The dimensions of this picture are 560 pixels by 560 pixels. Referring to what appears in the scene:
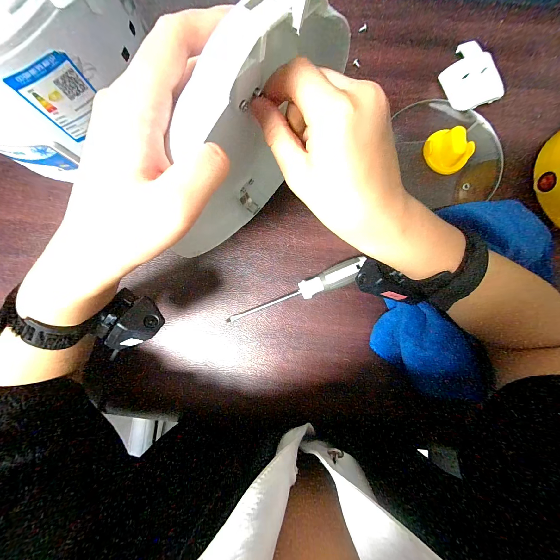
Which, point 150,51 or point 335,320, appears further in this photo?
point 335,320

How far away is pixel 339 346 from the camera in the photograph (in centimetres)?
31.1

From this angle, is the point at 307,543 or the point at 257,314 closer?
the point at 307,543

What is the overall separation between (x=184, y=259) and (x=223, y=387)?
170mm

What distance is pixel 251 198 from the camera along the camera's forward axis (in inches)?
12.30

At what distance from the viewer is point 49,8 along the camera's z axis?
15.9cm

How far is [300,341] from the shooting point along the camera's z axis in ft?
1.023

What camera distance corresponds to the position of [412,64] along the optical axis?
0.335 metres

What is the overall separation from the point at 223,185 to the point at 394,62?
0.972 ft

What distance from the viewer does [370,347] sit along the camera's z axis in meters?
0.301

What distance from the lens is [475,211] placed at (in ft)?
1.083

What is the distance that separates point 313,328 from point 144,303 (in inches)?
7.60

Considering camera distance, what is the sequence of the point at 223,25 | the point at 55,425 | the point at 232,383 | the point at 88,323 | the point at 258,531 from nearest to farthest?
1. the point at 223,25
2. the point at 258,531
3. the point at 88,323
4. the point at 55,425
5. the point at 232,383

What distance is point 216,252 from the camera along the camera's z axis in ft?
1.049

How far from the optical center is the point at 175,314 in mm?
314

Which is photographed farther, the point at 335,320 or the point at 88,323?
the point at 335,320

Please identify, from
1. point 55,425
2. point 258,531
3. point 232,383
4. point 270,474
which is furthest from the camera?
point 232,383

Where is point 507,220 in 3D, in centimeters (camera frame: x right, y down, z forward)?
(29.2, -7.6, 31.5)

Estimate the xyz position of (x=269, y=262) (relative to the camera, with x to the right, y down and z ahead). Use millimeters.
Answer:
(-14, -22, 320)

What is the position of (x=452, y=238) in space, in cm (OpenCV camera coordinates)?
(13.3, -3.2, 18.9)

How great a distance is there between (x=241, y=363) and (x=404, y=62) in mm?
459

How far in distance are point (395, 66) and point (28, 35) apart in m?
0.393
